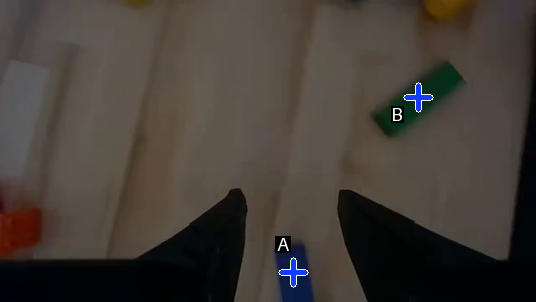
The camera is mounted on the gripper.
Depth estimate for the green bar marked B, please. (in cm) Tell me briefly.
It's about 22.2 centimeters away.
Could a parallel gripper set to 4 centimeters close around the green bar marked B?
Yes
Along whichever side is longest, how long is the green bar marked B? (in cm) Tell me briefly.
7.9 centimeters, roughly.
